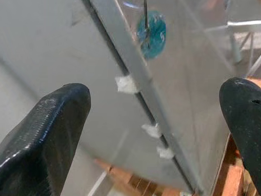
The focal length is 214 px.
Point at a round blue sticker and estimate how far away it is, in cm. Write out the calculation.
Pixel: (151, 35)
Endpoints: (151, 10), (151, 58)
Size in pixels = 58 - 10 = 48 px
Actual size ≈ 7.3 cm
Distance = focal length · actual size / size in pixels = 214 · 7.3 / 48 = 32.5 cm
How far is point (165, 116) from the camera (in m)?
0.386
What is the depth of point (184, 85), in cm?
43.3
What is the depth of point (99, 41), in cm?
30.3
